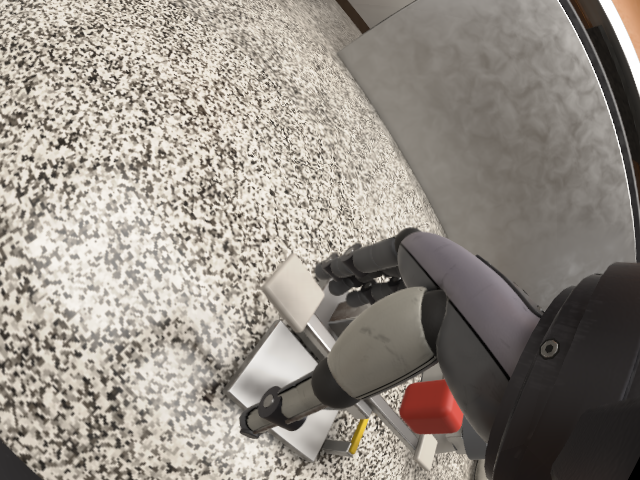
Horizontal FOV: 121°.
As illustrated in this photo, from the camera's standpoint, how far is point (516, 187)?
2.702 feet

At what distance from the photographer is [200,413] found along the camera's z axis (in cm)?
23.6

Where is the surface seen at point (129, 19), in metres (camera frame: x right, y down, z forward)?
(-0.279, -0.323, 0.296)

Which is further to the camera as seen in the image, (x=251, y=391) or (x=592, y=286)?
(x=251, y=391)

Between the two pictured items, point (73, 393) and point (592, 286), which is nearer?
point (592, 286)

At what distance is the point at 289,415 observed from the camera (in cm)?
9.5

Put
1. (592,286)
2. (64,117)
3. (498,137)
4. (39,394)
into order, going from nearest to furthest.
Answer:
(592,286) → (39,394) → (64,117) → (498,137)

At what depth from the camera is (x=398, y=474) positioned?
0.407 metres

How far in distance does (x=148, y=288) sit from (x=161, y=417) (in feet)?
0.389

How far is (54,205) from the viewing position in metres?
0.193

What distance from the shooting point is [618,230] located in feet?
2.273

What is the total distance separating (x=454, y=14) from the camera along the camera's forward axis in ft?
2.097

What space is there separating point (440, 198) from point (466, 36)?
0.538 metres

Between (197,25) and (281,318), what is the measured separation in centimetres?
50.0

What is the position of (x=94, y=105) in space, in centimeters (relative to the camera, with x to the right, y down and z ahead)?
(-24.5, -14.6, 24.2)

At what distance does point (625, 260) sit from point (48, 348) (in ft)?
4.816

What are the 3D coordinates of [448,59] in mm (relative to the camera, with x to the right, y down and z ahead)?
(377, -530, 722)

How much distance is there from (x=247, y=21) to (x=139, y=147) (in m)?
0.455

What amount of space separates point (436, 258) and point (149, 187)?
290 mm

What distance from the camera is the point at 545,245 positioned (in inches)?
33.92

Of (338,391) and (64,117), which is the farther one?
(64,117)

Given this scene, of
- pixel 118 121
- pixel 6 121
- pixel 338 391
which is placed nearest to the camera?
pixel 338 391

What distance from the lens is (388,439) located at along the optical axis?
16.59 inches
